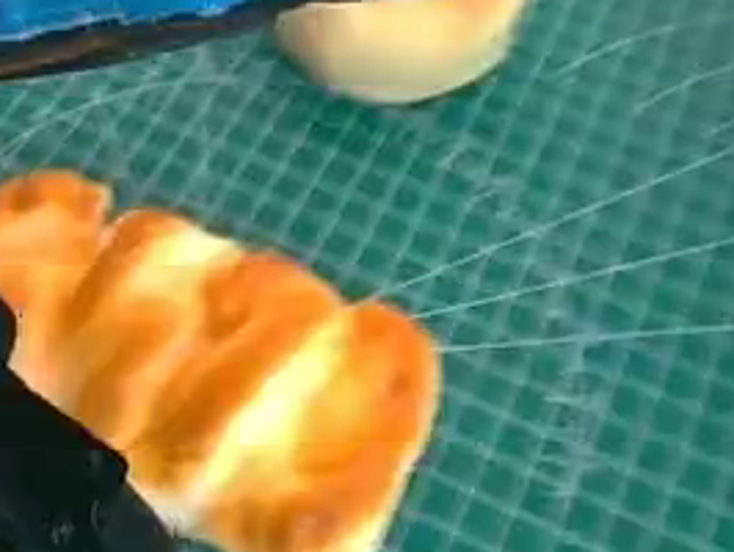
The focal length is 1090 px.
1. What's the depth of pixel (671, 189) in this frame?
about 27.9 cm
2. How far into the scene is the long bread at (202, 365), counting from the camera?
about 21.0 cm
